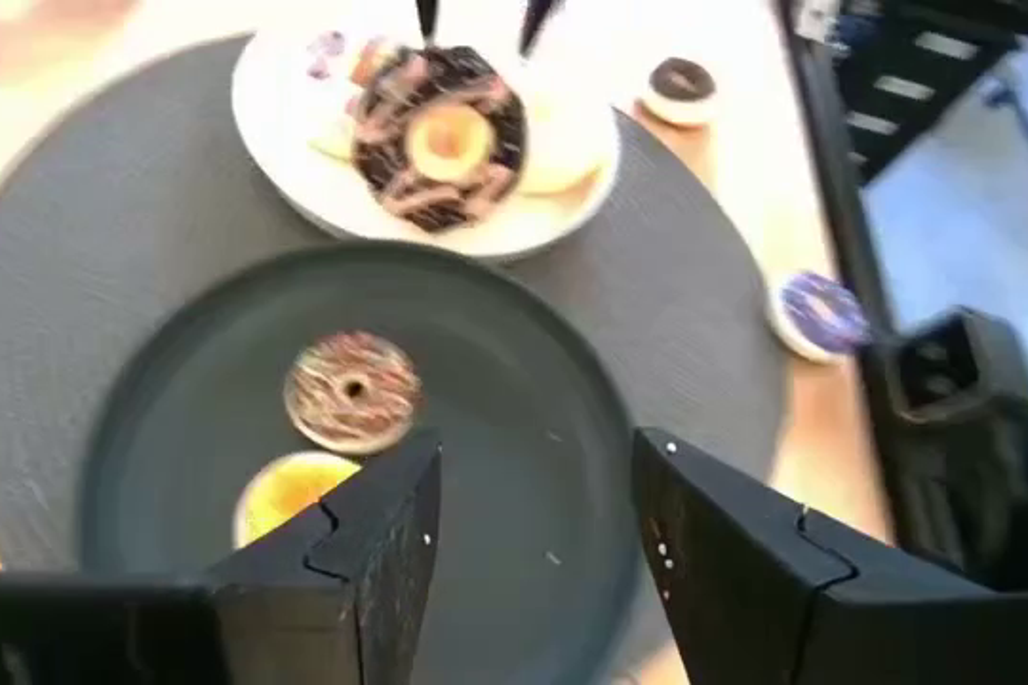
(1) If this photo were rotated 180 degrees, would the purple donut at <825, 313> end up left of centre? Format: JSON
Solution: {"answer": "yes"}
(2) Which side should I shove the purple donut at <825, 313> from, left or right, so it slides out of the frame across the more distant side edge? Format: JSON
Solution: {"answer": "right"}
